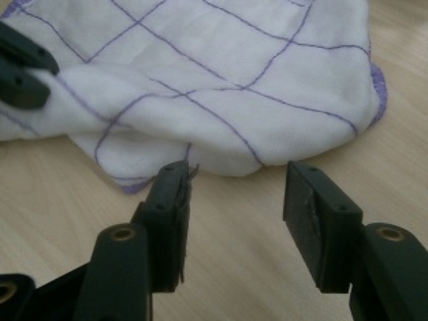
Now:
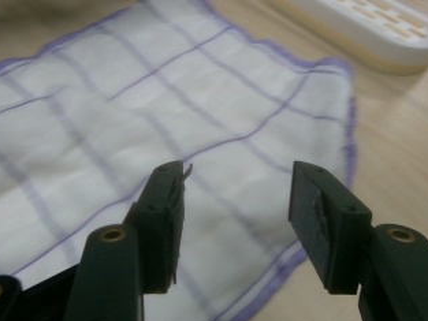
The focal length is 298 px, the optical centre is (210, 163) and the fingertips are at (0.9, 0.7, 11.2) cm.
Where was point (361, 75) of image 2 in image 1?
[374, 2]
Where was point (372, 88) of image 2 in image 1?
[388, 15]
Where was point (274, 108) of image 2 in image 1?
[278, 47]
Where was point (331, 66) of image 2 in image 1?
out of view
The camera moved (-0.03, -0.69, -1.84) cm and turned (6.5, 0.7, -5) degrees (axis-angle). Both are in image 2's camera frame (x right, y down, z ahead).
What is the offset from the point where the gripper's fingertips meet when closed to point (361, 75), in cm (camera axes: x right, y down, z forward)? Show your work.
Match in image 1: (374, 2)
Lens distortion: small, but the shift is too small to rely on once the turn is undone
Estimated depth ≈ 22.9 cm
Right of the camera = (x - centre x) * depth / focal length = (361 - 210) * 22.9 / 298 = 11.6 cm
Down from the camera = (y - centre y) * depth / focal length = (75 - 163) * 22.9 / 298 = -6.8 cm
Offset = (right, down, depth) - fingertips = (11.6, -6.8, 22.9) - (0.9, 0.7, 11.2) = (10.7, -7.5, 11.7) cm
If I closed now, would that point be between the fingertips? no
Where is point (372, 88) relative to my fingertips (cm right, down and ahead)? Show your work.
Match in image 1: (388, 15)
Lens distortion: small
Corrected for the turn = (388, 15) rotated by (-6.5, -0.7, 5) degrees = (385, 71)
Disparity in y = 71 - 88 = -17 px
Pixels from centre = 71 - 163 = -92 px
Depth = (focal length * move down - pixels from centre * move ahead) / disparity = (298 * (-0.69) - (-92) * (-1.84)) / (-17) = (-205.62 - 169.28) / (-17) = -374.9 / (-17) = 22.1 cm
Right of the camera ≈ 12.1 cm
Down from the camera ≈ -5.7 cm
Offset = (right, down, depth) - fingertips = (12.1, -5.7, 22.1) - (0.9, 0.7, 11.2) = (11.2, -6.4, 10.9) cm
If I closed now, would that point be between the fingertips? no
